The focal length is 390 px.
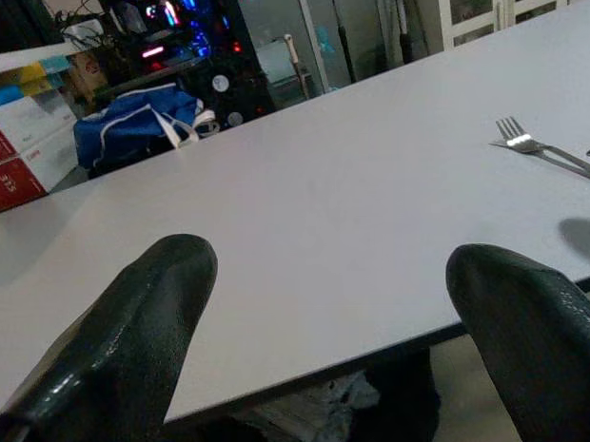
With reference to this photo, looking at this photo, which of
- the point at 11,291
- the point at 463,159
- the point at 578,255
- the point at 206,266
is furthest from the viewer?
the point at 11,291

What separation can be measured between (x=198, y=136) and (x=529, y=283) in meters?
0.953

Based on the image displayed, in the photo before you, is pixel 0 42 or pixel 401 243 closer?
pixel 401 243

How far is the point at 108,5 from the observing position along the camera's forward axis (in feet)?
3.762

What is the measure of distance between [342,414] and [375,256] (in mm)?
565

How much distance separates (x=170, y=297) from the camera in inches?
3.02

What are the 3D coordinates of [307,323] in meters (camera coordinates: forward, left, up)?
(0.296, -0.010, -0.079)

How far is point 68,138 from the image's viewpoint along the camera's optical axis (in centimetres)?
104.5

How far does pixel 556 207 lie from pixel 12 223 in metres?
0.914

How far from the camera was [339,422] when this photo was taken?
2.514ft

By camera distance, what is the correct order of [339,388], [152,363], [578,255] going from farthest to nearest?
[339,388], [578,255], [152,363]

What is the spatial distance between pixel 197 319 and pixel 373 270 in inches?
9.65

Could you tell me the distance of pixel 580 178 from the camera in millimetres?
337

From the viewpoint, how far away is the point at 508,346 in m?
0.078

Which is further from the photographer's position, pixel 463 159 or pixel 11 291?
pixel 11 291

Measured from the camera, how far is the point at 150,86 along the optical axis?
1138 millimetres

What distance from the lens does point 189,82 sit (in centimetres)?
107.6

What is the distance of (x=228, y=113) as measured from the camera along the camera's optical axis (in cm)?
112.2

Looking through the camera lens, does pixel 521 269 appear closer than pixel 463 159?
Yes

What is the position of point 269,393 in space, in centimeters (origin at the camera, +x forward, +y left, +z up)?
(26.2, 1.7, -11.7)

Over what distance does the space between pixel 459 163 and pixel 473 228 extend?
12.0 cm

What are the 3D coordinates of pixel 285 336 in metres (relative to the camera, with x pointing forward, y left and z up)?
(0.292, 0.007, -0.088)

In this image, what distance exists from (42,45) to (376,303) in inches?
47.27
